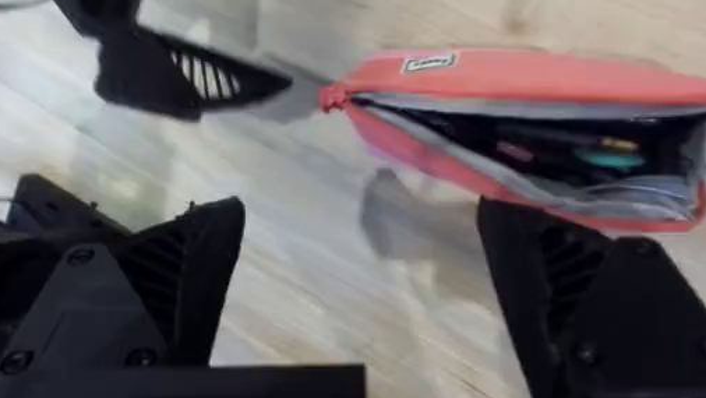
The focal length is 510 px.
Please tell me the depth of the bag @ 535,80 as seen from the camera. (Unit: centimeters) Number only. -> 27.9
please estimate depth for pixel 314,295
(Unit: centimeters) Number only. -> 42.2
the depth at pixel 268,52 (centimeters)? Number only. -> 40.6
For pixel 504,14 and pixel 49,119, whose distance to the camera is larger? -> pixel 49,119
